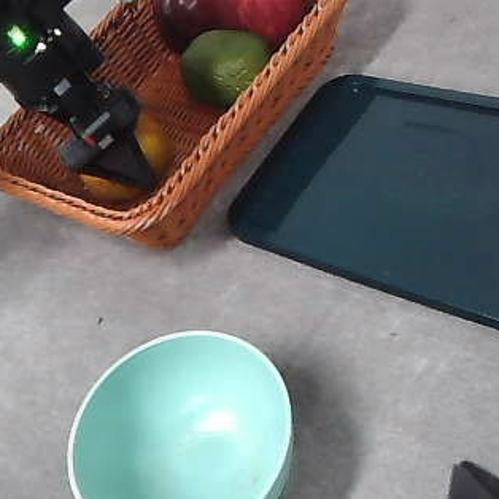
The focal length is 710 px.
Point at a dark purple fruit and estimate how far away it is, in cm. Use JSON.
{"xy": [183, 5], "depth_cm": 56.3}
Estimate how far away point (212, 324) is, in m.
0.464
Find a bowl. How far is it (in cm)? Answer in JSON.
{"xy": [183, 440], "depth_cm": 41.7}
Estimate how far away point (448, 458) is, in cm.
36.4
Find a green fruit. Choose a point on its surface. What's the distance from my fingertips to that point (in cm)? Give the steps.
Where the fingertips would meet: pixel (191, 486), depth: about 12.3 cm
Green fruit: pixel (226, 65), depth: about 51.9 cm
Forward = object depth - fingertip depth = 51.9 - 12.3 = 39.6 cm
Right of the fingertips: about 2.8 cm
Down from the fingertips: about -20.9 cm
Straight-line distance = sqrt(forward^2 + right^2 + down^2) = sqrt(39.6^2 + 2.8^2 + (-20.9)^2) = 44.9 cm
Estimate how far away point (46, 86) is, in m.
0.451
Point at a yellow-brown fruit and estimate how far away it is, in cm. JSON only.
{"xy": [153, 142], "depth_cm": 51.0}
